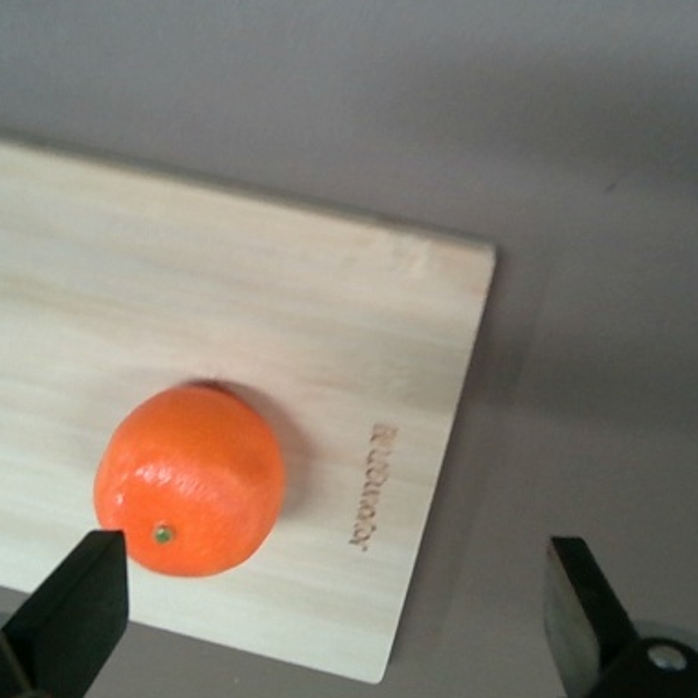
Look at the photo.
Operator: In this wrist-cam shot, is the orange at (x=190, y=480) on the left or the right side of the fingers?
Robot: left
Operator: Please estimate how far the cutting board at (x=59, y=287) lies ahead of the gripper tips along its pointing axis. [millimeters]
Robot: about 138 mm
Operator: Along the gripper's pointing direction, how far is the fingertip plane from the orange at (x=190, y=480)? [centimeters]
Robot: about 10.0 cm
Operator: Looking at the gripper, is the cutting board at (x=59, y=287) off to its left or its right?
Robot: left
